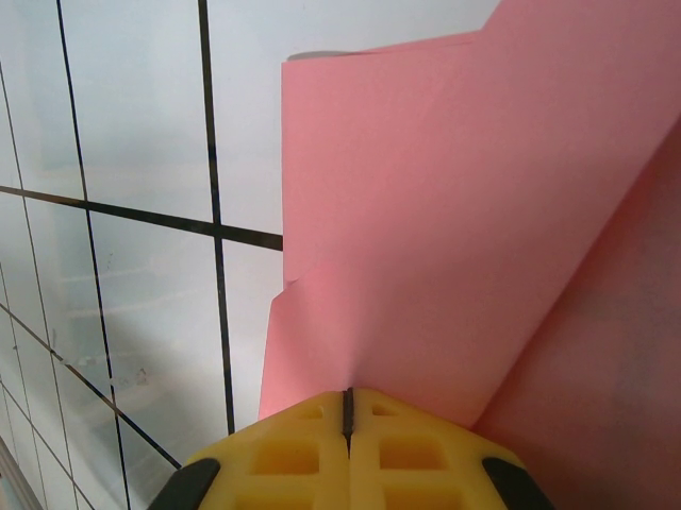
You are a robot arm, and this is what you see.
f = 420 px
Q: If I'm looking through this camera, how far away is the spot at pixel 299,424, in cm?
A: I'd say 7.5 cm.
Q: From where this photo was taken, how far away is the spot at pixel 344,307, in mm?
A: That's 93 mm.
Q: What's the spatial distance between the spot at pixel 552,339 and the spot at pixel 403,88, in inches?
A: Around 1.9 in, point to point.
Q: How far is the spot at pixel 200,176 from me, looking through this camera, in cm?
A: 12.0 cm.
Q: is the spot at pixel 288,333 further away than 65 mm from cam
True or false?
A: True
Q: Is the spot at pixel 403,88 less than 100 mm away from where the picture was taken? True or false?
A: True
